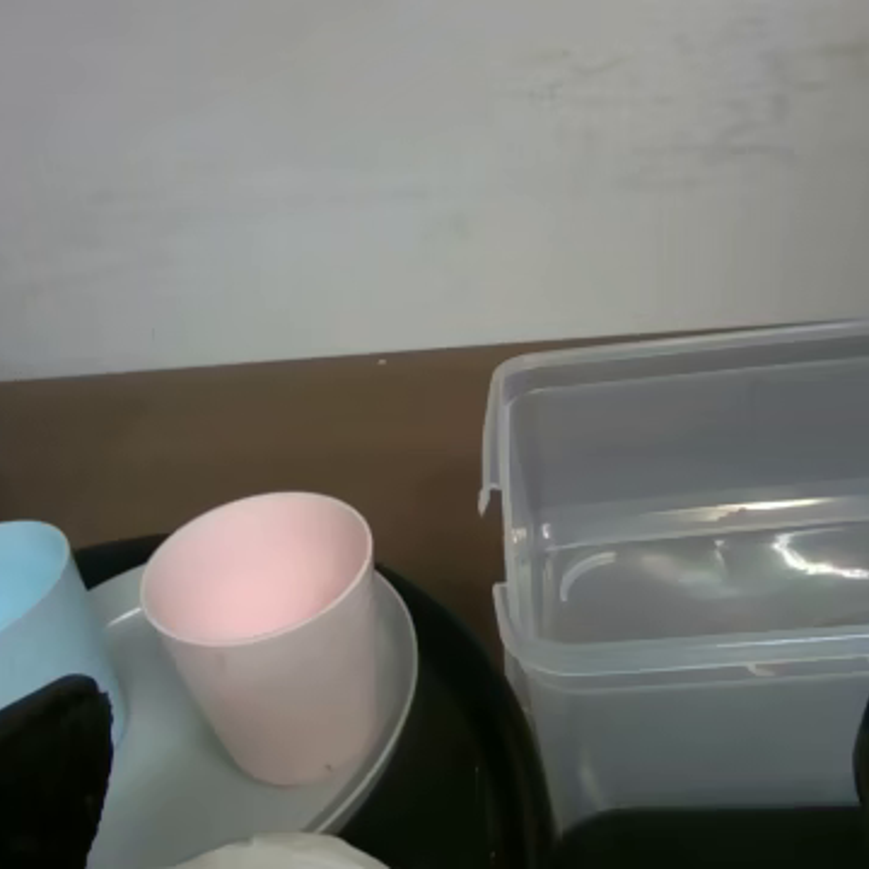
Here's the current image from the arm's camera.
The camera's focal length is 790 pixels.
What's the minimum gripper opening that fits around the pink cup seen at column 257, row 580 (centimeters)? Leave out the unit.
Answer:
6.8
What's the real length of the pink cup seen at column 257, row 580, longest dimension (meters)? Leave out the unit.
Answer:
0.105
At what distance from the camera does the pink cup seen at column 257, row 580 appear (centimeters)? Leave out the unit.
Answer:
29.8
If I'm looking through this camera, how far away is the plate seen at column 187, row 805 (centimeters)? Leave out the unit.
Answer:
28.5
